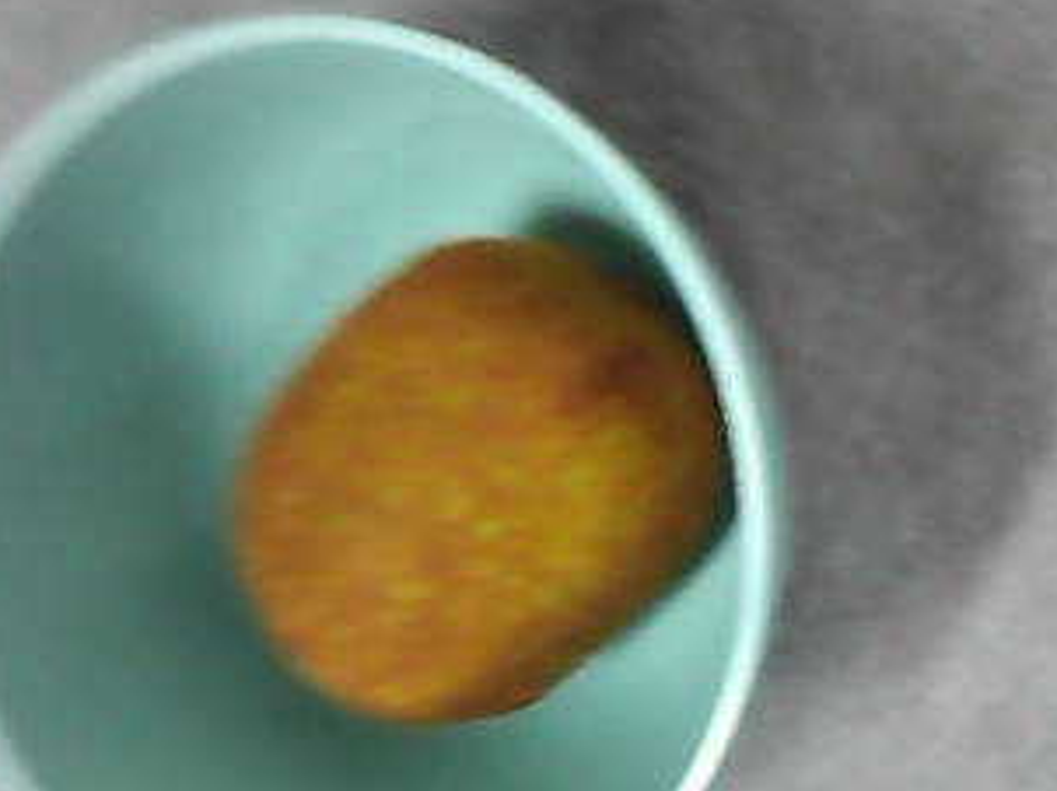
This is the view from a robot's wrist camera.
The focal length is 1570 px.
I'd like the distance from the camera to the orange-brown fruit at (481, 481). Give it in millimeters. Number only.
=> 196
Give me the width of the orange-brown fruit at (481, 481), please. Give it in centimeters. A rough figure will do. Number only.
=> 7
